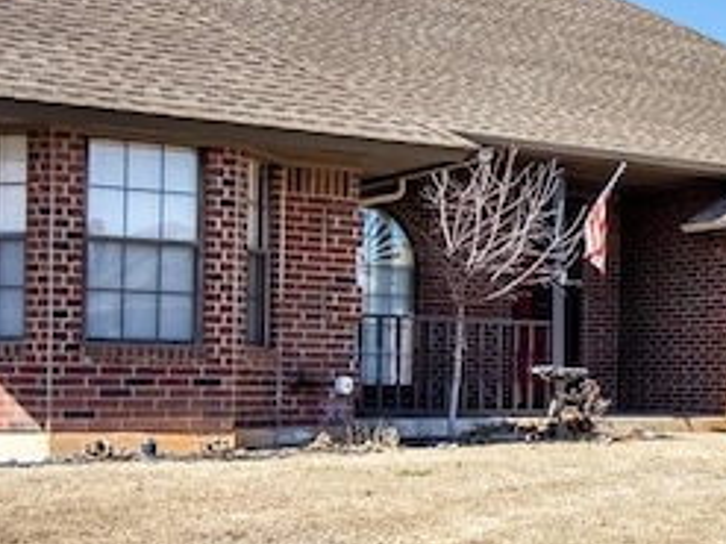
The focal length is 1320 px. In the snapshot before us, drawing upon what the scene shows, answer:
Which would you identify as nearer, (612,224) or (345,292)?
(345,292)

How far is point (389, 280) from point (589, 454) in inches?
196

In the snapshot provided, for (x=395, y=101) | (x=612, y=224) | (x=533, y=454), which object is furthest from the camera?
(x=612, y=224)

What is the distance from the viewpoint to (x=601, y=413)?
13274mm

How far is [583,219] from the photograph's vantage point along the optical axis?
1559 cm

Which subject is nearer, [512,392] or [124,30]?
[124,30]

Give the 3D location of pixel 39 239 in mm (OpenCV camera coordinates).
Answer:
(-2543, -239, 11151)

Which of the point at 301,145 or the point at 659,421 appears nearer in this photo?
the point at 301,145

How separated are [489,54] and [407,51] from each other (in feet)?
3.83

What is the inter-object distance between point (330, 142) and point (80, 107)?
2101 millimetres

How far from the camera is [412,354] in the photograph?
14923 millimetres

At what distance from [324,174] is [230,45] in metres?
1.52

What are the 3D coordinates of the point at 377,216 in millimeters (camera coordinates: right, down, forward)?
(184, -626, 15121)

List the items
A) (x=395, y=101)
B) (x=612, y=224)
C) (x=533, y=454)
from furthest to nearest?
(x=612, y=224)
(x=395, y=101)
(x=533, y=454)

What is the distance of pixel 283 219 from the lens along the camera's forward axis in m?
12.1

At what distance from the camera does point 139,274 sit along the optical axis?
11.4 m

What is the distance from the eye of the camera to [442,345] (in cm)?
1511

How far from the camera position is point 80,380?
11.2 metres

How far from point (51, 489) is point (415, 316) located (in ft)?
20.7

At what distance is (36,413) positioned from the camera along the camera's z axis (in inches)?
438

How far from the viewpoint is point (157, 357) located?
448 inches

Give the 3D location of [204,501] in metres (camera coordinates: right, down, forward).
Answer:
(-0.93, 1.37, 8.01)

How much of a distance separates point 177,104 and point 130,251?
1271 mm
